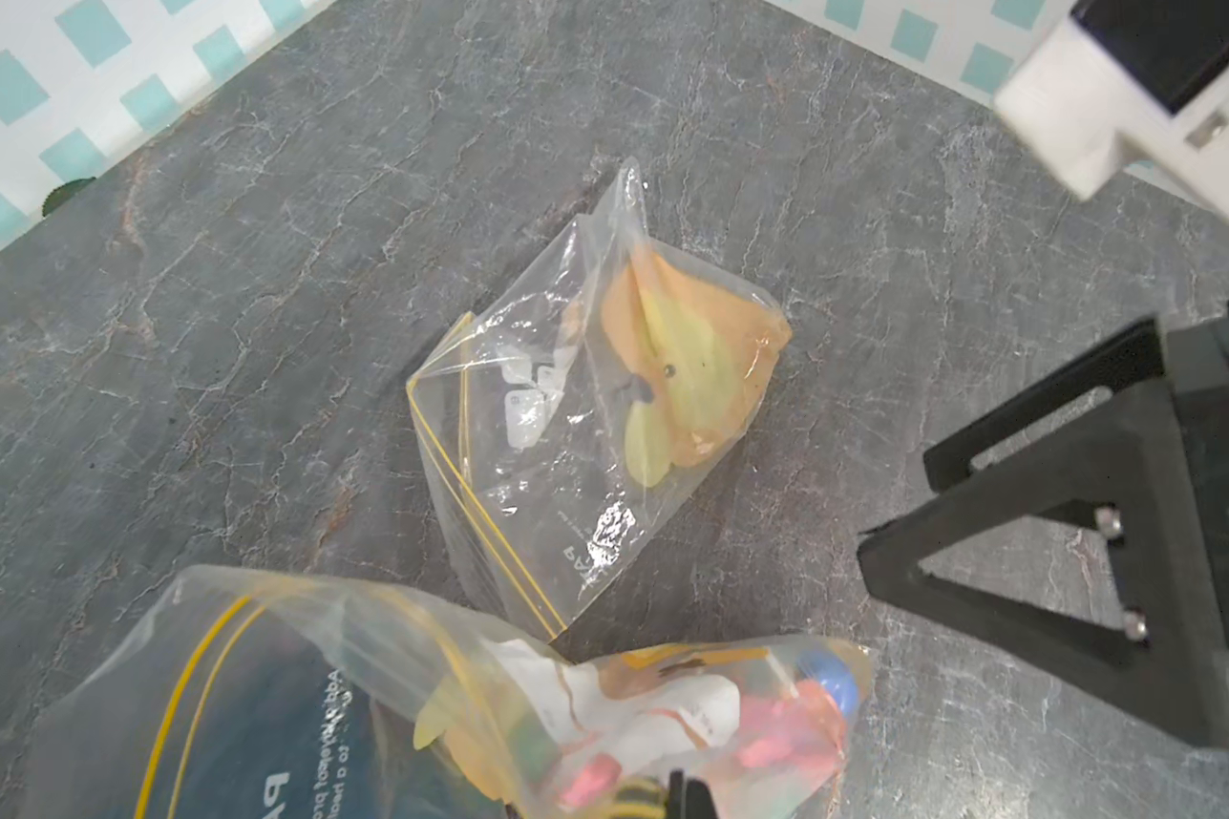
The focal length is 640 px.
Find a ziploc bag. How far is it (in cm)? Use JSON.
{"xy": [582, 395], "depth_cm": 34.7}
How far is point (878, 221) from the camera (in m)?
0.408
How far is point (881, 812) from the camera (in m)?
0.278
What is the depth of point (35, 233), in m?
0.388
